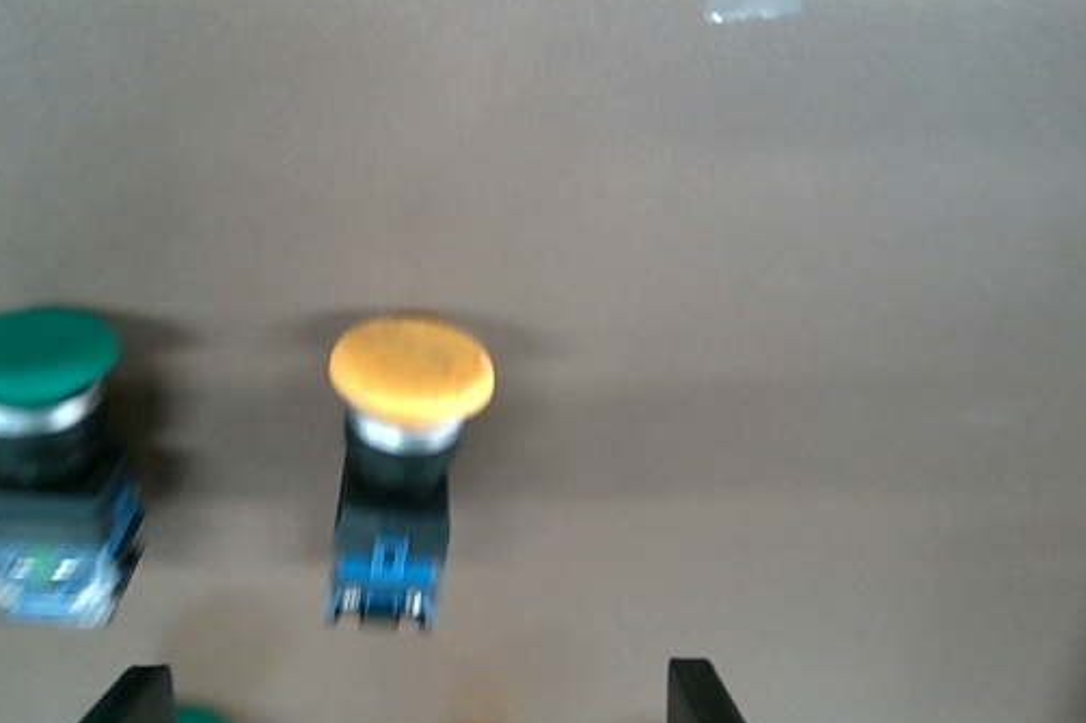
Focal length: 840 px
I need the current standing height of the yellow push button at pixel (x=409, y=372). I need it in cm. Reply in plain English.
It's 3.5 centimetres tall.
